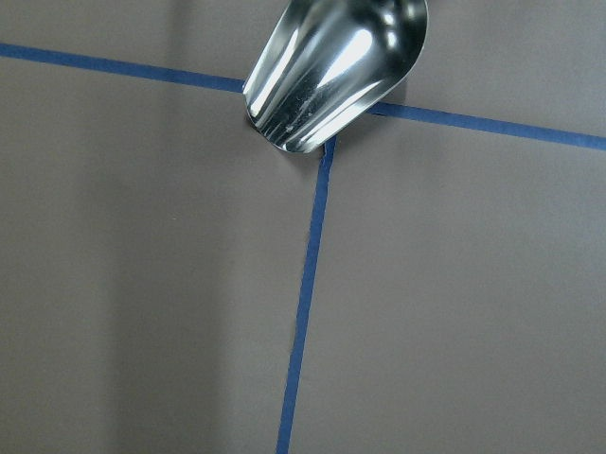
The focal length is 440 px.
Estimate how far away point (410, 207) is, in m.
0.350
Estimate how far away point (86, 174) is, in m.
0.340
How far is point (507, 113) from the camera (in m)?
0.348
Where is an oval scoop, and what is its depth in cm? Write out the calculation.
Location: (335, 56)
Edge pixels: (249, 76), (405, 76)
Size in the image = 405 - 249 = 156 px
True size ~ 11.4 cm
Distance = focal length * true size / size in the image = 440 * 11.4 / 156 = 32.2 cm
